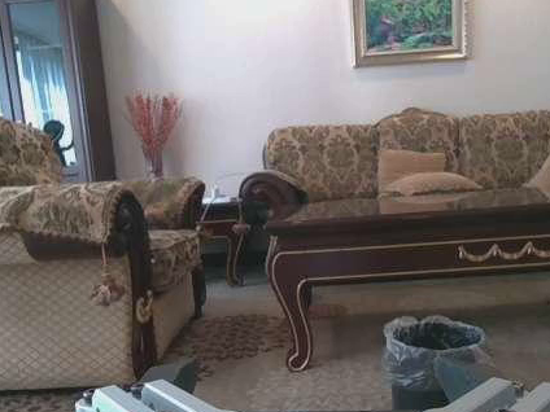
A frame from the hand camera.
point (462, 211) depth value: 160.3 cm
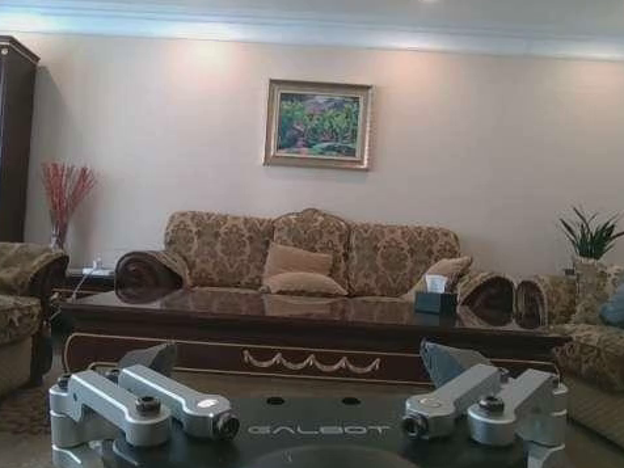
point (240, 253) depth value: 354.3 cm
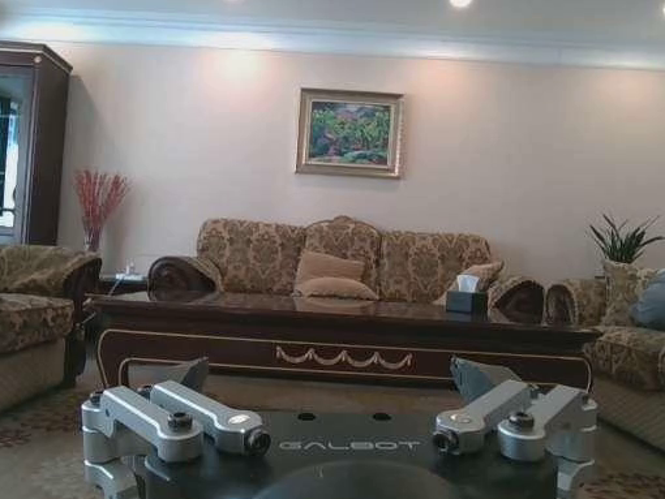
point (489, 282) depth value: 309.7 cm
